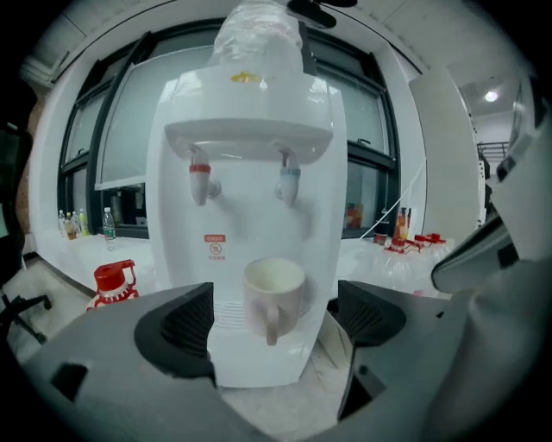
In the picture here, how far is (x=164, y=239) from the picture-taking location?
0.15m

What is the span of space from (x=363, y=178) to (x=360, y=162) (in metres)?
0.18

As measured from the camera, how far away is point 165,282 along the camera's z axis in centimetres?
16.4

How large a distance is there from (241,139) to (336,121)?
0.467 ft

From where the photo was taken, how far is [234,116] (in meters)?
0.13

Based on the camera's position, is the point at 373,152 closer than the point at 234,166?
No

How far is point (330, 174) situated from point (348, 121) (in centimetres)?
105.6

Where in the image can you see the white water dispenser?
(251,165)

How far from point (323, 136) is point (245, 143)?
11.0cm

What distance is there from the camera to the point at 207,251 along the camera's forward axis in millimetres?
186

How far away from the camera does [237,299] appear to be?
208 millimetres

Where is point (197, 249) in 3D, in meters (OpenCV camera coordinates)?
(-0.120, 0.045, 0.183)

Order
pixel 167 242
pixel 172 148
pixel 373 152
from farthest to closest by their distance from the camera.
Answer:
pixel 373 152
pixel 167 242
pixel 172 148

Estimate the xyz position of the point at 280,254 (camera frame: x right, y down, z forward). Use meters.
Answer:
(0.009, 0.053, 0.203)

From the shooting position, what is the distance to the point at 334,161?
0.553 ft

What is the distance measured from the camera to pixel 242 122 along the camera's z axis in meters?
0.14

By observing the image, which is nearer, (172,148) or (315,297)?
(172,148)

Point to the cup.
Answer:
[274, 294]

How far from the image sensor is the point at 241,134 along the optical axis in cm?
14.6
